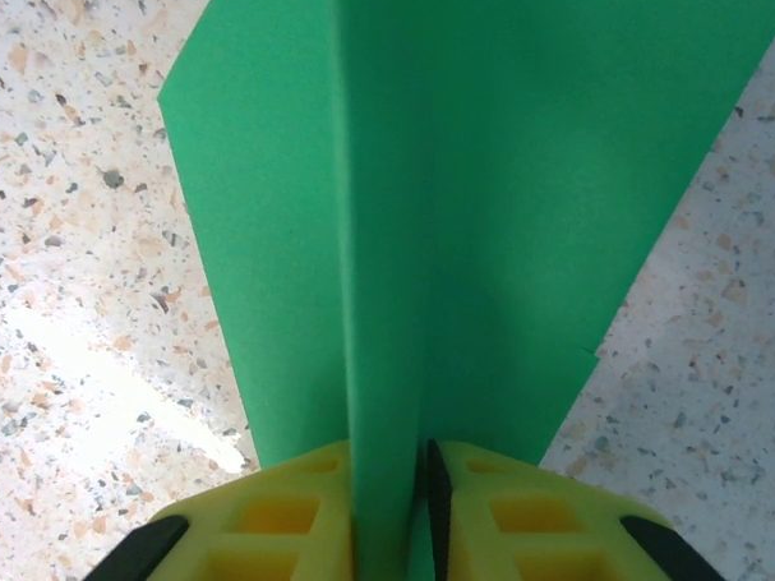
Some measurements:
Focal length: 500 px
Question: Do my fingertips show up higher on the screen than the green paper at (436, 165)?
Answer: no

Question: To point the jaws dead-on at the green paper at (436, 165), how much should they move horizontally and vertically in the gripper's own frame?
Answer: 0.6 cm to the right, 5.1 cm up

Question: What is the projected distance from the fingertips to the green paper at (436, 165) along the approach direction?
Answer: approx. 2.2 cm

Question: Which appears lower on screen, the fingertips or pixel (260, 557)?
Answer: pixel (260, 557)

